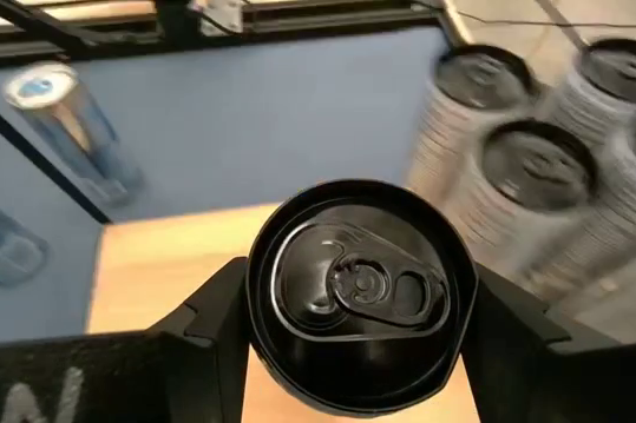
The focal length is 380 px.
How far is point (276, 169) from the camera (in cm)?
41.8
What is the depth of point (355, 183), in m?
0.105
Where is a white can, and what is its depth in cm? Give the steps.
Position in the image: (522, 195)
Edge pixels: (466, 164), (572, 226)
Size in the image = sqrt((572 - 466)^2 + (226 - 164)^2) = 123 px
Real size: about 5.2 cm
Depth = focal length * real size / size in the image = 380 * 5.2 / 123 = 16.1 cm
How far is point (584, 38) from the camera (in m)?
1.929
